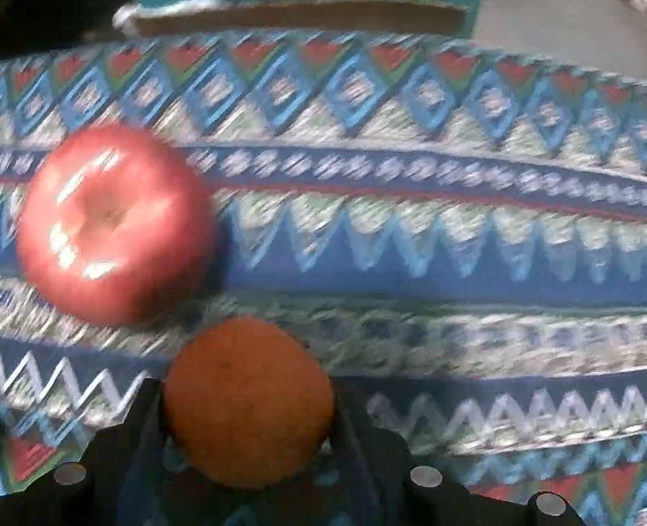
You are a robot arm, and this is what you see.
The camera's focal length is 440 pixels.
Distance to the surface at (x=25, y=127) exceeds distance to the surface at (x=576, y=451) by how much? Reply in plain English.
Just about 0.05 m.
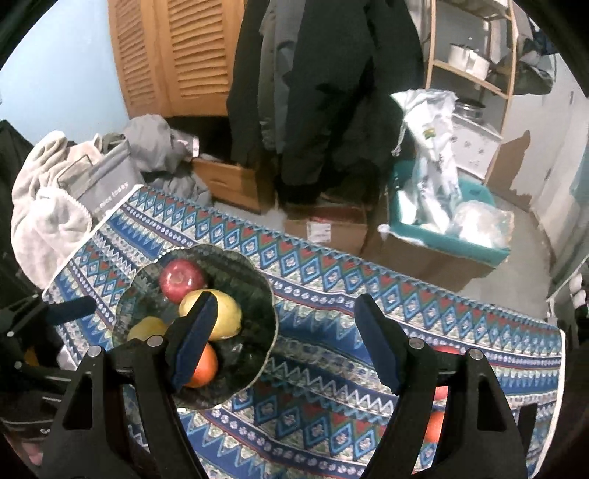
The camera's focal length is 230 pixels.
Distance to the surface at (x=346, y=136) exceeds distance to the surface at (x=322, y=415) by how much? Reply in plain English.
Just about 0.34 m.
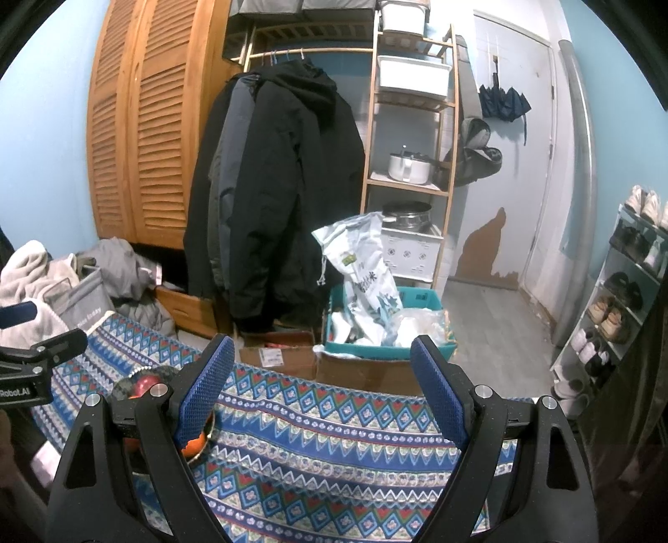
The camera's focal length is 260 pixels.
Distance to the surface at (x=176, y=305) exceeds distance to the surface at (x=143, y=291) by how much? Reply in plain English.
Just about 0.13 m.
